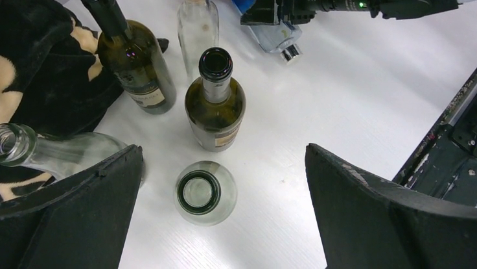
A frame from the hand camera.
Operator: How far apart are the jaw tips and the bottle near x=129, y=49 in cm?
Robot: About 22.8 cm
